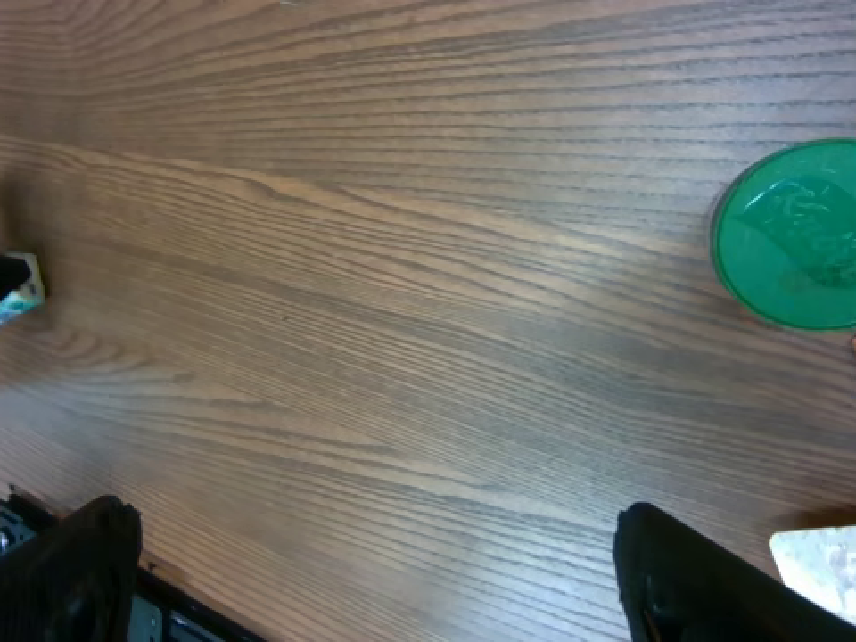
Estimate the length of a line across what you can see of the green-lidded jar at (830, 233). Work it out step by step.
True size ≈ 6.4 cm
Endpoints: (830, 139), (830, 329)
Size in pixels = 329 - 139 = 190 px
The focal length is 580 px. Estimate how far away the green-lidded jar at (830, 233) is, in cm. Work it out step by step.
Depth = focal length · true size / size in pixels = 580 · 6.4 / 190 = 19.5 cm
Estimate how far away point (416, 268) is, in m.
0.358
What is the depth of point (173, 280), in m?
0.456
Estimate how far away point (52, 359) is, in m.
0.544
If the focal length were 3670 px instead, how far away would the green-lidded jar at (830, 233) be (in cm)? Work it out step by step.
Depth = focal length · true size / size in pixels = 3670 · 6.4 / 190 = 123.6 cm
